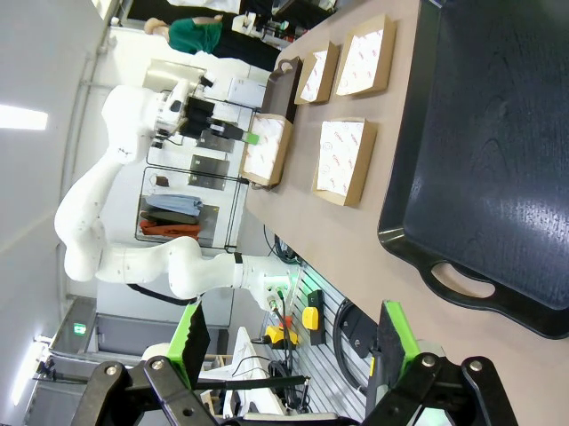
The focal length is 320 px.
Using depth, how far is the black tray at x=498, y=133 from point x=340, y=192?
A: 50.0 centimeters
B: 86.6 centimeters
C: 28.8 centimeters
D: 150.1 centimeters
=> C
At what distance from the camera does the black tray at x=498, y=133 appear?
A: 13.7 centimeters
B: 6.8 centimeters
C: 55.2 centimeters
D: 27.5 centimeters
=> D
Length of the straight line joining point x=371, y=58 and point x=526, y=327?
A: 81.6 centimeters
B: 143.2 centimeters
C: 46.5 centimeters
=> C
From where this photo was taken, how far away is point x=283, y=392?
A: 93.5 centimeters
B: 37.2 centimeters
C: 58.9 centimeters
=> A
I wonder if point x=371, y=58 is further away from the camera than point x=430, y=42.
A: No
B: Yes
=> B
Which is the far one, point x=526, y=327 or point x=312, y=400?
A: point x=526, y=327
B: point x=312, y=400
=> B
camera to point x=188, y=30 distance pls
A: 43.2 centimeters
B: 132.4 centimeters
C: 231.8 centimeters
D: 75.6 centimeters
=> C
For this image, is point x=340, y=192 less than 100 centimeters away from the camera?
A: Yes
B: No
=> A
